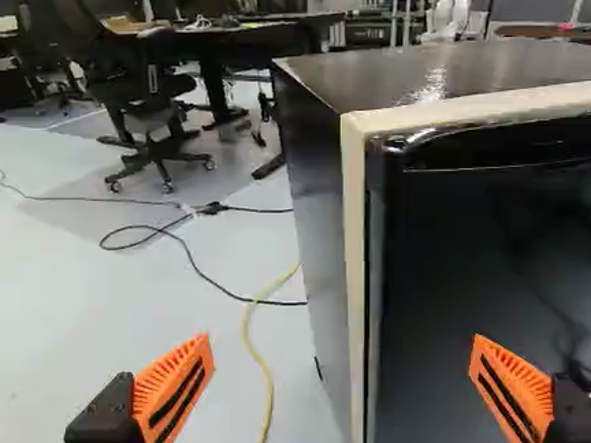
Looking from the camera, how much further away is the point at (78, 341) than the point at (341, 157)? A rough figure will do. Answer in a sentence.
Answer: My estimate is 89 cm.
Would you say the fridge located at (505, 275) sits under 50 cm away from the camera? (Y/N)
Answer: Y
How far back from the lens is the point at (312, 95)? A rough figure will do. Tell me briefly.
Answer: Roughly 33 cm from the viewpoint.
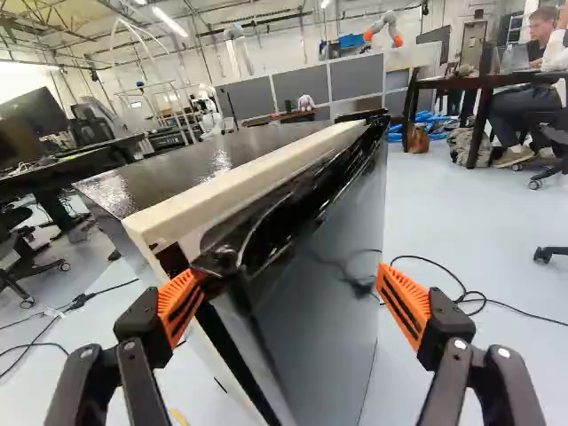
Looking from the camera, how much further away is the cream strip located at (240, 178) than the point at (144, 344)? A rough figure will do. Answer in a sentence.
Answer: My estimate is 11 cm.
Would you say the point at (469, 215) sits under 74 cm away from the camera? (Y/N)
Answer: N
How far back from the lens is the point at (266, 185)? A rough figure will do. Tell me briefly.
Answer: Roughly 24 cm from the viewpoint.
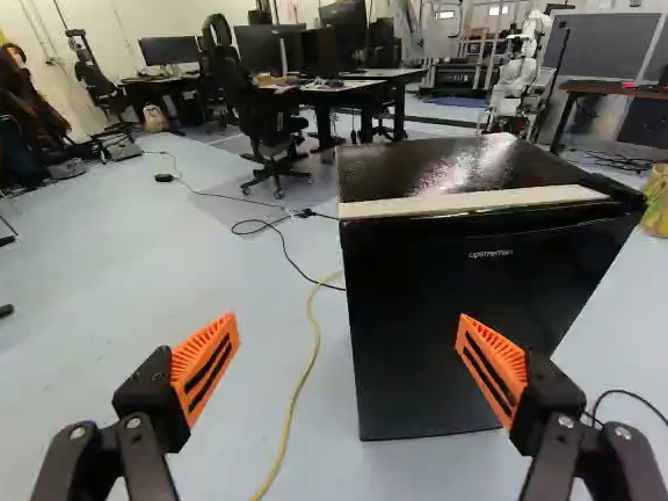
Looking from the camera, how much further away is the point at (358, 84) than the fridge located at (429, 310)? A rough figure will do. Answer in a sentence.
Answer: My estimate is 138 cm.
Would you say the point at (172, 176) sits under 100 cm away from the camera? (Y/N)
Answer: N
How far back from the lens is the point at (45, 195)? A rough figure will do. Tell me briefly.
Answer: Roughly 308 cm from the viewpoint.
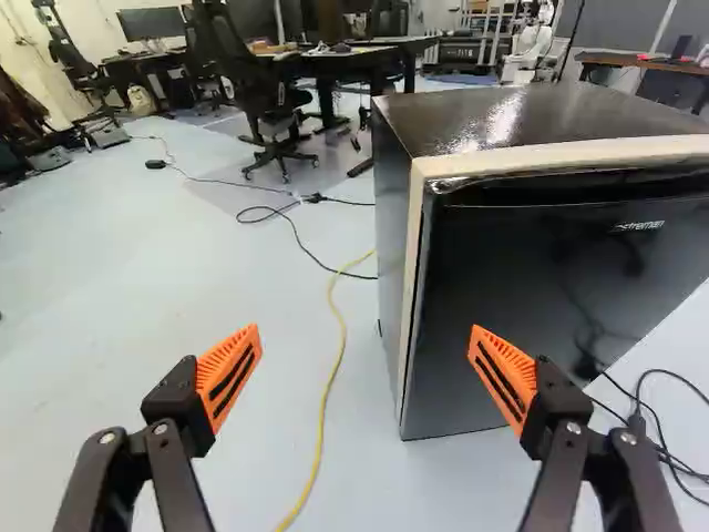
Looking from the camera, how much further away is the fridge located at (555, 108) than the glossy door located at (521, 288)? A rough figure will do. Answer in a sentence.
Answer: My estimate is 7 cm.
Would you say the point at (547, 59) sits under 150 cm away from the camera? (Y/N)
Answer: N
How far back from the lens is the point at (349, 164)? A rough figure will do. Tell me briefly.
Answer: Roughly 233 cm from the viewpoint.
